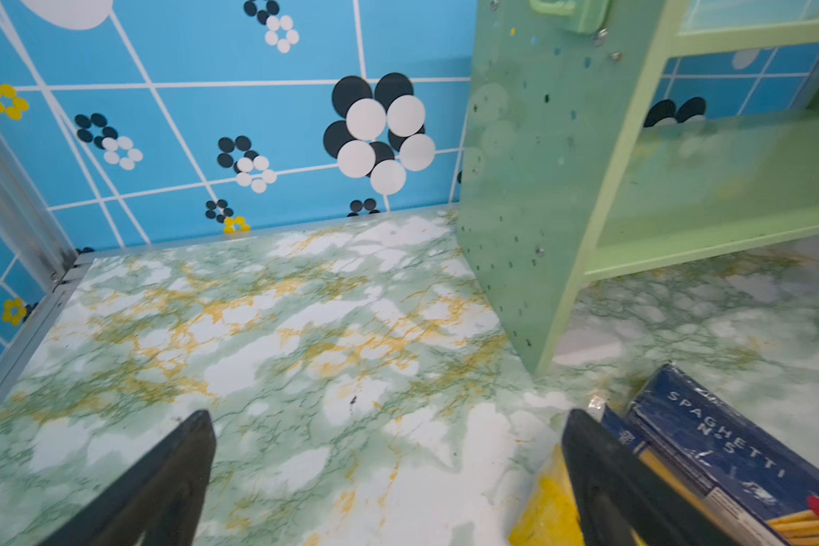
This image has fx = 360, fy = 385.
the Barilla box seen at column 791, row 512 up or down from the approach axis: Down.
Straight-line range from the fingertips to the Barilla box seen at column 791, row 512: 30.6 centimeters.
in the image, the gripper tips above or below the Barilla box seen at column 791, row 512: Above.
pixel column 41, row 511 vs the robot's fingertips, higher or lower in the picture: Lower.
